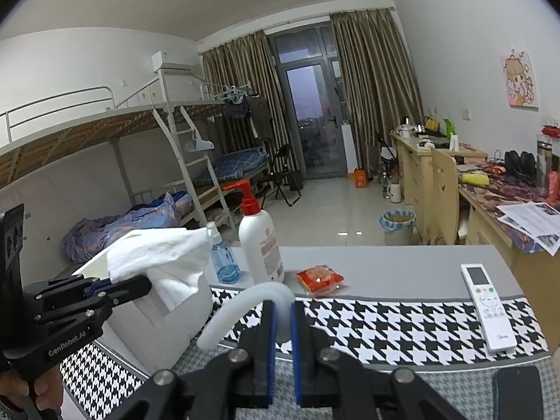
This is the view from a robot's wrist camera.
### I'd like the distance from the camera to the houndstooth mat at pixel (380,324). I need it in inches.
12.5in

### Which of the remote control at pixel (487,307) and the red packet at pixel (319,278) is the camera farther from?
The red packet

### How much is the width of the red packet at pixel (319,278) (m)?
0.062m

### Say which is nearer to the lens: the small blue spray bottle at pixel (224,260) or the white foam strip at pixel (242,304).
The white foam strip

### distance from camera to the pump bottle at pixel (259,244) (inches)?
15.2in

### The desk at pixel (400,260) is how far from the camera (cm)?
43.3cm

